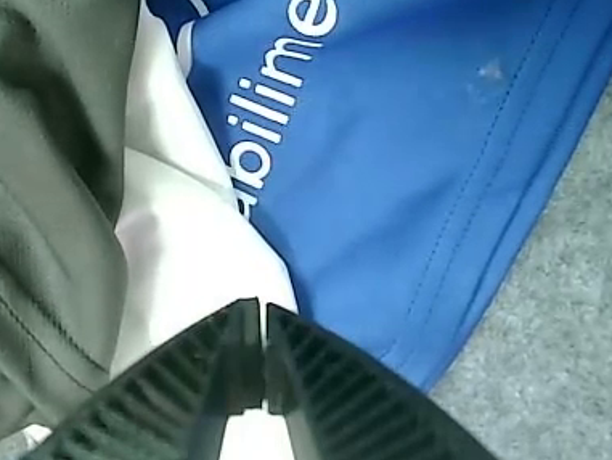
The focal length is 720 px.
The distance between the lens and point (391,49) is 8.1 in.
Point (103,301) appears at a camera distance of 7.9 in.
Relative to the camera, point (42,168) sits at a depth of 6.9 in.
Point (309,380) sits 4.4 in from the camera.
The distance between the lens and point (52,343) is 7.9 in.
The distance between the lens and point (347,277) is 9.0 in.
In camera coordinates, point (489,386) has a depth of 9.1 in.
